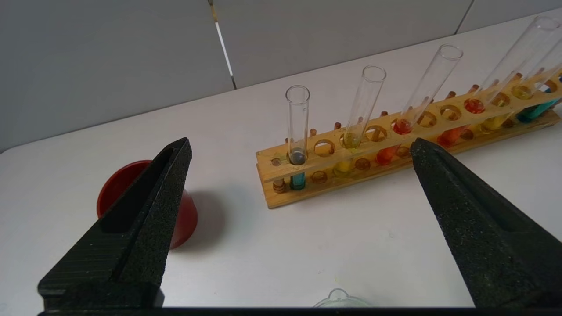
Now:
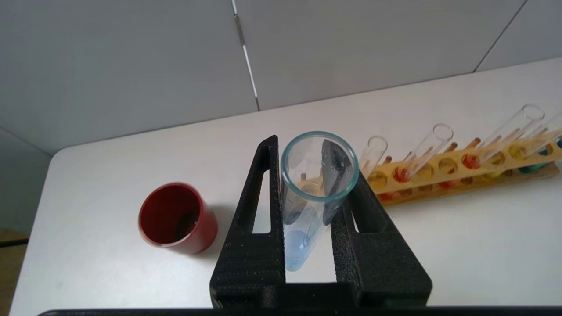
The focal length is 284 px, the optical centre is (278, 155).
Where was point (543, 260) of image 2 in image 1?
[560, 209]
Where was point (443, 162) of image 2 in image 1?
[445, 109]
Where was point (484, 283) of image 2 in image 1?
hidden
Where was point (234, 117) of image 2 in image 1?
[208, 98]
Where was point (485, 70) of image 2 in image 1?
[466, 31]
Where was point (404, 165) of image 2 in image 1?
[403, 116]
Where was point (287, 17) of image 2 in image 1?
out of view
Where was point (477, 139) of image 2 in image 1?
[475, 86]
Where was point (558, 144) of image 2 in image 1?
[560, 80]
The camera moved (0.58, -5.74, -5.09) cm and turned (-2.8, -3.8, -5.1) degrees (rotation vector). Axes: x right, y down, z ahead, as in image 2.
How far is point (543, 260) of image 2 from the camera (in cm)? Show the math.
In image 1: (560, 209)
Lens distortion: small
Without the rotation = (560, 209) rotated by (2.8, 3.8, 5.1) degrees = (591, 225)
Shift in x = 591 - 543 = 48 px
Pixels from centre = 591 - 278 = 313 px
Depth = (focal length * move right - pixels from centre * move ahead) / shift = (284 * 0.58 - 313 * (-5.09)) / 48 = (164.72 - (-1593.17)) / 48 = 1757.89 / 48 = 36.6 cm
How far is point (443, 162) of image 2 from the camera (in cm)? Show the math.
In image 1: (445, 109)
Lens distortion: small
Without the rotation = (445, 109) rotated by (2.8, 3.8, 5.1) degrees = (477, 109)
Shift in y = 109 - 162 = -53 px
Pixels from centre = 109 - 155 = -46 px
Depth = (focal length * move down - pixels from centre * move ahead) / shift = (284 * (-5.74) - (-46) * (-5.09)) / (-53) = (-1630.16 - 234.14) / (-53) = -1864.3 / (-53) = 35.2 cm
